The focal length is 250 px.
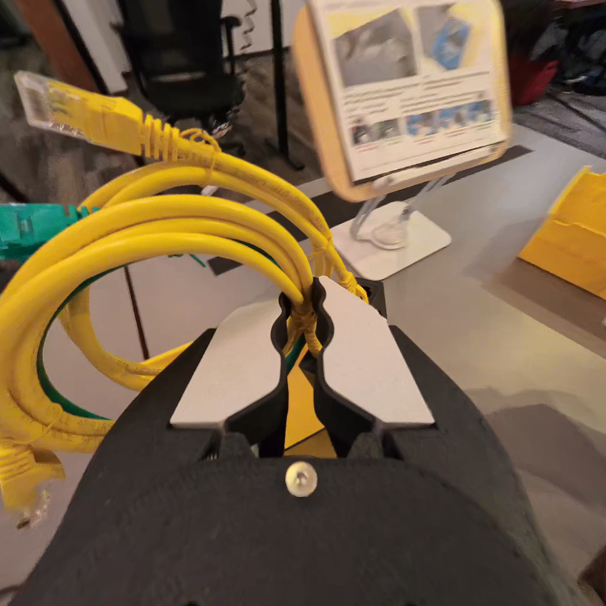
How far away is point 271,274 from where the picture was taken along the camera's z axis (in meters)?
0.100

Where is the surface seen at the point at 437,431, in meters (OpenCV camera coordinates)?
(0.032, 0.031, 0.061)

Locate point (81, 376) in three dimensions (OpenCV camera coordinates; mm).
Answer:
(-340, 113, 391)

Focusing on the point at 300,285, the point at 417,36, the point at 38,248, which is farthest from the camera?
the point at 417,36

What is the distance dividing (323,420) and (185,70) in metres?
2.205

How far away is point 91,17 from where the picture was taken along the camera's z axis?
2.487m

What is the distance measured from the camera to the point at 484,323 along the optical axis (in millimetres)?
424

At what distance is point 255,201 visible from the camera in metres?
0.616

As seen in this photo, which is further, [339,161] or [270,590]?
[339,161]

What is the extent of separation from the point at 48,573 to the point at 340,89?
1.431ft

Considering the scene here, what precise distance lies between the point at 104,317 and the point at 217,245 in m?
0.484

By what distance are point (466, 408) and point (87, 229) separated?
112mm

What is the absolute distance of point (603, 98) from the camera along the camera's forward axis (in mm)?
2720

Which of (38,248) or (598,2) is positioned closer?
(38,248)

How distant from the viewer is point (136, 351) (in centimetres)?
40.9

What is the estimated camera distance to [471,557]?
1.57 inches

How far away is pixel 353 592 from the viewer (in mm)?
37
